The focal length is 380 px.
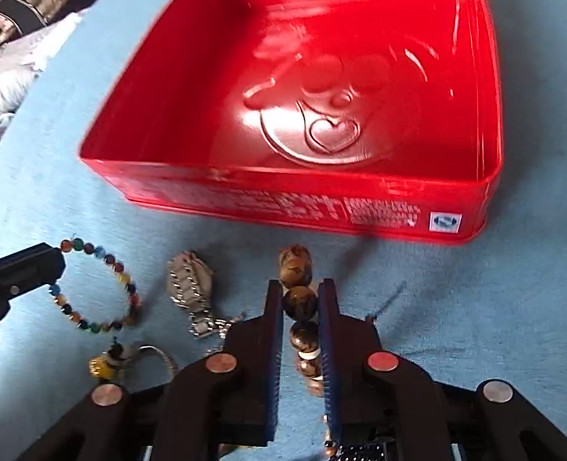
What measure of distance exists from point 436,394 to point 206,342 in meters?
0.168

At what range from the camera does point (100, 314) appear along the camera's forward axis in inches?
9.49

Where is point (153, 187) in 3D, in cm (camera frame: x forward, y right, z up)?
(21.9, -8.0, 2.5)

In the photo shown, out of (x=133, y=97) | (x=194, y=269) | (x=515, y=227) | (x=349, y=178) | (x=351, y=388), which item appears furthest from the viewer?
(x=133, y=97)

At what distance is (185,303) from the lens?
0.693 feet

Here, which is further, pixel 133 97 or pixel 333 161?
pixel 133 97

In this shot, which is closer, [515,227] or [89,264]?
[515,227]

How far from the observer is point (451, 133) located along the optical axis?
211 millimetres

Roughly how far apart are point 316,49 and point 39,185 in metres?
0.305

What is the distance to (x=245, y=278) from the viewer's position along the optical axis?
219 millimetres

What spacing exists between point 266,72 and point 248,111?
0.043 metres

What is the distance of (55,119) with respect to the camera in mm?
378

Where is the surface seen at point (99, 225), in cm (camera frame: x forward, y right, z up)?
(27.5, -14.7, 0.1)

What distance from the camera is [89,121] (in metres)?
0.344

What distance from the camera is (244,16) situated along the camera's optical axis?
0.329 meters

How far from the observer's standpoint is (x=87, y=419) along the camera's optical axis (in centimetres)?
5.7

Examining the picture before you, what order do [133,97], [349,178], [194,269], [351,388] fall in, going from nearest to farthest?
[351,388], [349,178], [194,269], [133,97]

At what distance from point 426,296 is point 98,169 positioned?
0.207 m

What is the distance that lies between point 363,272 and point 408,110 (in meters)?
0.112

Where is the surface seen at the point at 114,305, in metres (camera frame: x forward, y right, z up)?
(0.240, -0.118, -0.054)

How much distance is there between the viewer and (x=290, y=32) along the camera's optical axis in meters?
0.297

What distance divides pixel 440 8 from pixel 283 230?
23.2 centimetres
